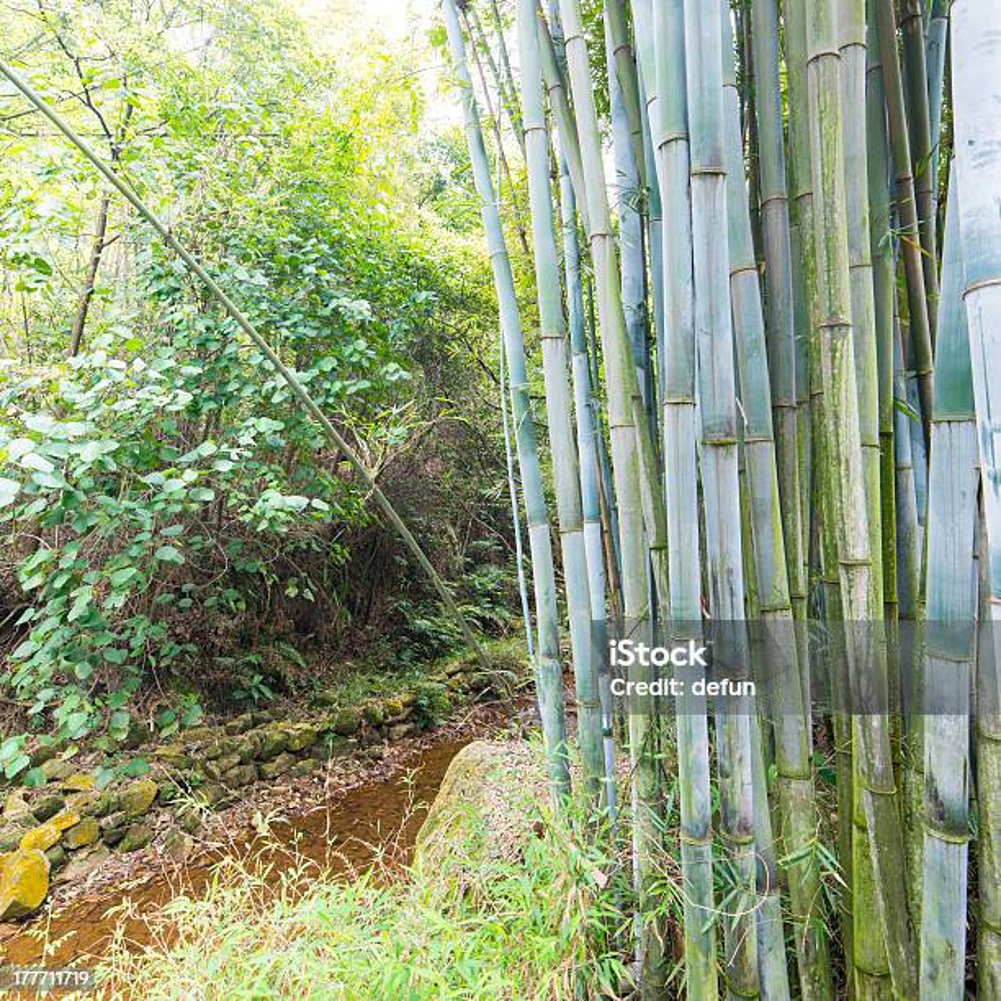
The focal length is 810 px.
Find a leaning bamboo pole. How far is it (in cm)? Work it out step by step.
Position in the image: (771, 605)
Edges: (730, 33), (803, 990)
Apparent size = sqrt((803 - 730)^2 + (990 - 33)^2) = 960 px
Actual size: about 243.6 cm
Distance from the camera = focal length * actual size / apparent size = 810 * 243.6 / 960 = 205.5 cm
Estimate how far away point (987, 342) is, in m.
1.437
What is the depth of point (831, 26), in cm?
186.7
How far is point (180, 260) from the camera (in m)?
5.322
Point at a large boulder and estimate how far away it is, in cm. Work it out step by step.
Position in the image: (481, 807)
Edges: (427, 869), (527, 748)
Apparent size = sqrt((527 - 427)^2 + (869 - 748)^2) = 157 px
Actual size: about 67.9 cm
Distance from the camera = focal length * actual size / apparent size = 810 * 67.9 / 157 = 350.3 cm
